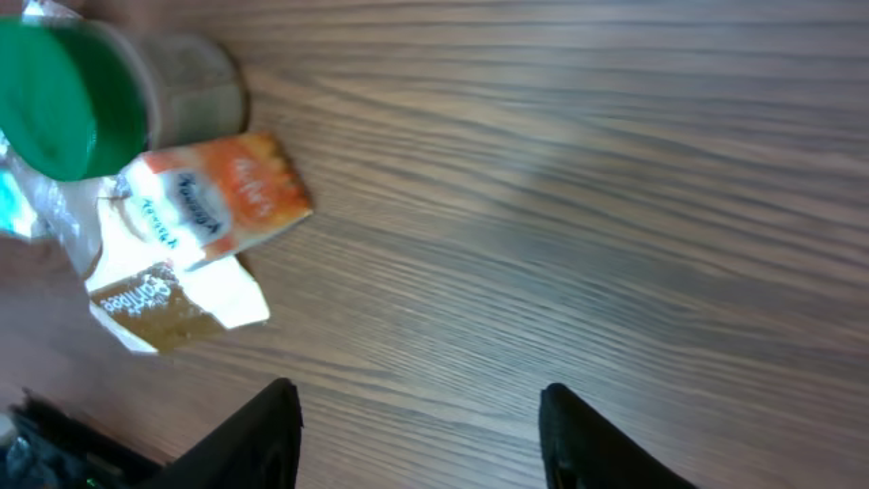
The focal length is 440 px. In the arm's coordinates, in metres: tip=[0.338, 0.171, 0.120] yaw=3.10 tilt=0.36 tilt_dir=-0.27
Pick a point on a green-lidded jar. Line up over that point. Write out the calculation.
Green-lidded jar: pixel (74, 116)
Spot straight below the gripper: (526, 230)
Gap right in the image ≈ -0.170 m
Gap up in the image ≈ 0.052 m
Image right, in the arm's axes = (cos(yaw), sin(yaw)) = (cos(3.10), sin(3.10)) = (-0.999, 0.042)
Image up, in the arm's axes = (-sin(yaw), cos(yaw)) = (-0.042, -0.999)
Move = gap right · image right + gap up · image up = -0.170 · (-0.999, 0.042) + 0.052 · (-0.042, -0.999) = (0.168, -0.059) m
Goal = tip + move = (0.338, 0.171) + (0.168, -0.059) = (0.506, 0.112) m
Length of the move = √(0.168² + (-0.059)²) = 0.178 m
Lined up before the move (within 0.02 m)? 0.178 ≥ 0.02, so no
